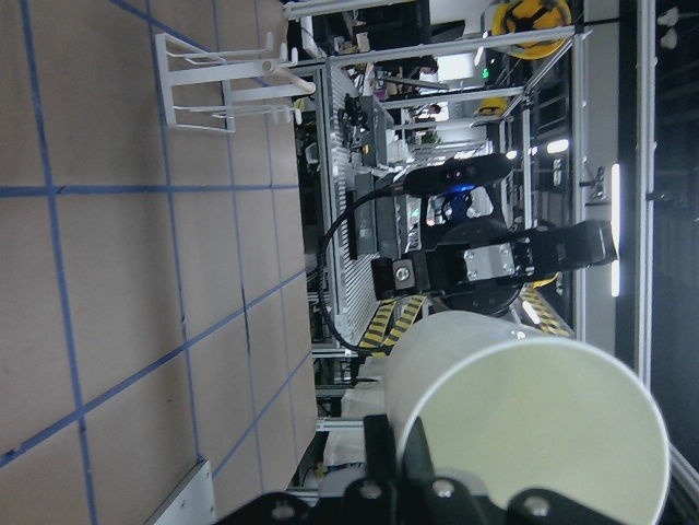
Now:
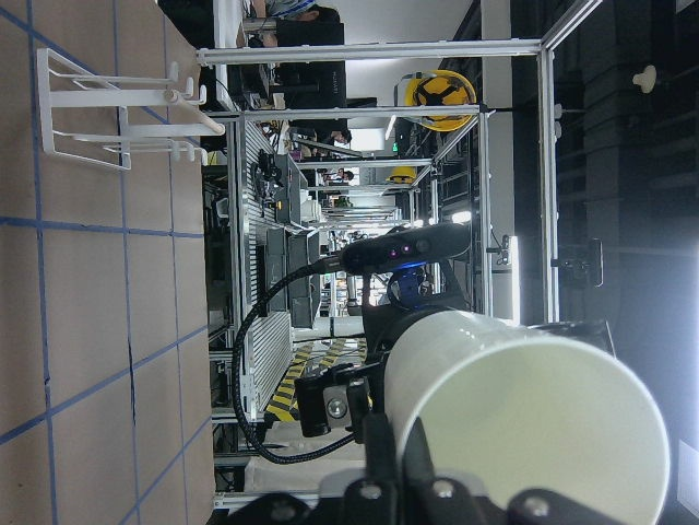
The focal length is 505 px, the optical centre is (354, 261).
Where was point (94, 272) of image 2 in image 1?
[212, 227]
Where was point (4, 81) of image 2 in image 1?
[134, 67]
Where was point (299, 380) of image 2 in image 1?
moved
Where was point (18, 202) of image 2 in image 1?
[152, 172]
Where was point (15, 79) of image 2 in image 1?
[141, 64]
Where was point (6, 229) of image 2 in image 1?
[145, 195]
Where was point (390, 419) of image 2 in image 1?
on the gripper
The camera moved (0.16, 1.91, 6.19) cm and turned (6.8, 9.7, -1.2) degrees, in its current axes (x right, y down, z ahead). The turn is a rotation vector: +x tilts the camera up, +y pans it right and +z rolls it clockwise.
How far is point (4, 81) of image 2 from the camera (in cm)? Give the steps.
Same point in image 1: (134, 67)
Lens distortion: small
With the camera's turn undone = (134, 67) rotated by (-6.8, -9.7, 1.2) degrees = (39, 113)
Parallax in x = 39 - 4 = 35 px
Pixels from centre = 39 - 354 = -315 px
Depth = (focal length * move right - pixels from centre * move ahead) / parallax = (505 * 0.16 - (-315) * 6.19) / 35 = (80.8 - (-1949.85)) / 35 = 2030.65 / 35 = 58.0 cm
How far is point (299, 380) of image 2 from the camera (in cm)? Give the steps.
Same point in image 1: it moved, so can't triangulate
Estimated depth: about 26.1 cm
